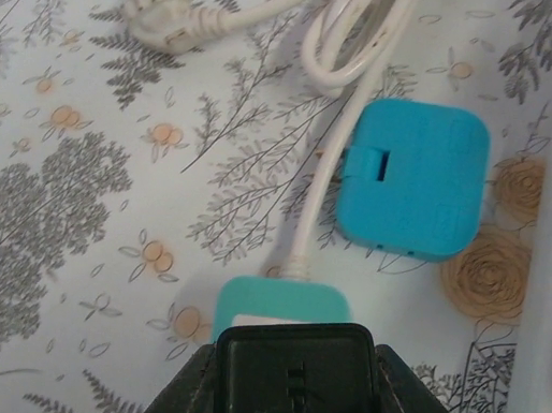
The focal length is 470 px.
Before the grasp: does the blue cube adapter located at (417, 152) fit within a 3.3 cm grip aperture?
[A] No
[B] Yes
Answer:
[A]
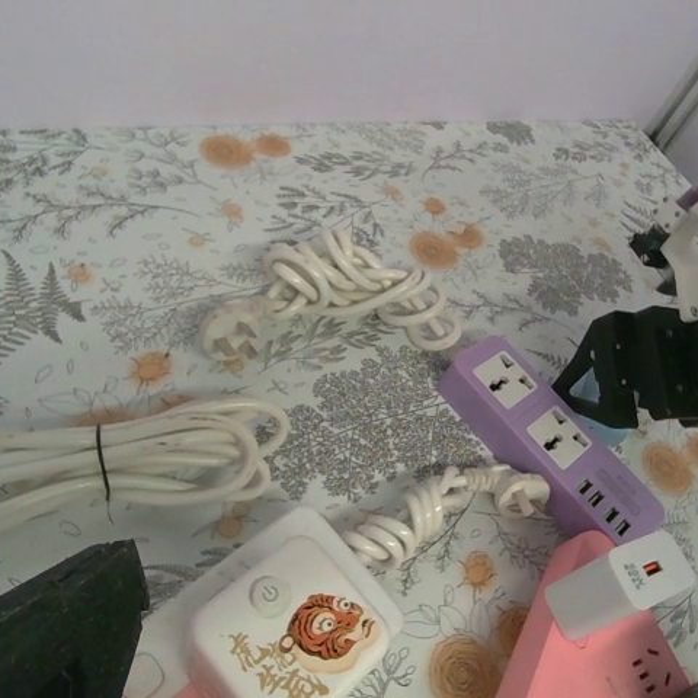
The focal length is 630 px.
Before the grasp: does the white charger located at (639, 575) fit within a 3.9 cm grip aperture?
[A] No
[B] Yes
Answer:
[B]
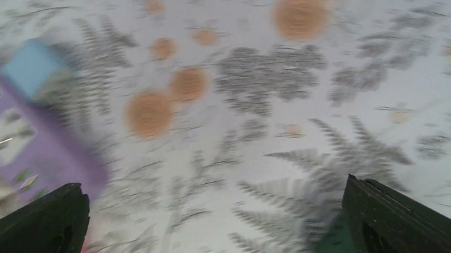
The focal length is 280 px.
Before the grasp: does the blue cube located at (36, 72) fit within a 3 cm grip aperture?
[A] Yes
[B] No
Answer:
[B]
